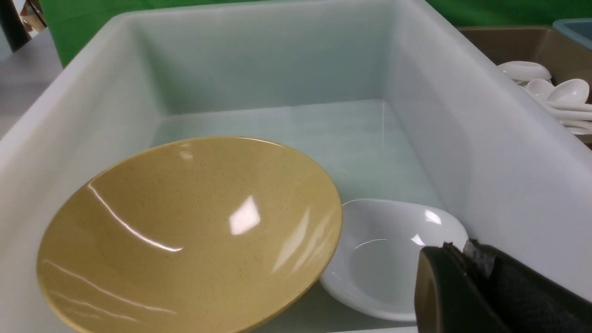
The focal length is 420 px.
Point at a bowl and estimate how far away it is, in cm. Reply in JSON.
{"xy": [190, 241], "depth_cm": 39.3}
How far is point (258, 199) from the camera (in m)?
0.402
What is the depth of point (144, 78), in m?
0.585
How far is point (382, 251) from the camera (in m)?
0.393
